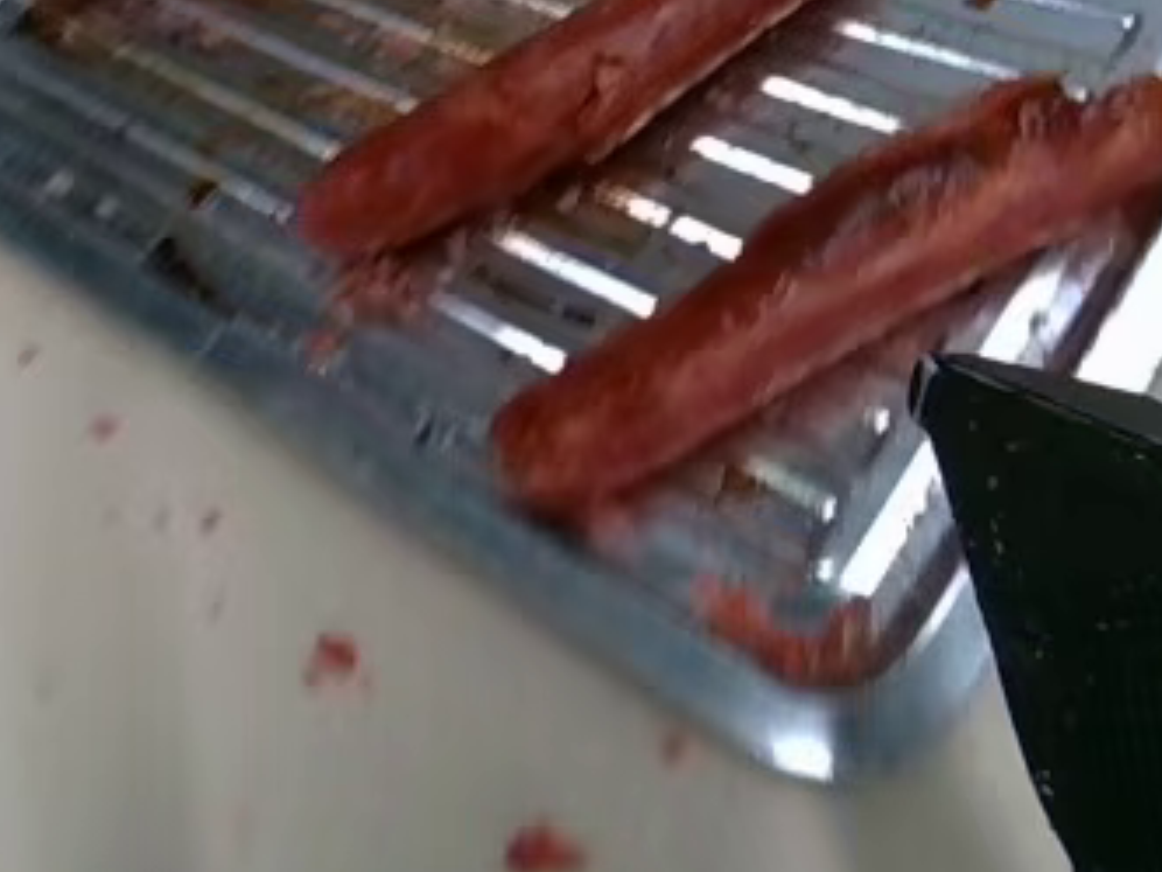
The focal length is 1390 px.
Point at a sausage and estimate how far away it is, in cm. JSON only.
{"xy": [561, 99], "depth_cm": 19.7}
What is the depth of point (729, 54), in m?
0.203
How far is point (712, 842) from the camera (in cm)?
16.3
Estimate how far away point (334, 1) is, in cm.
24.7
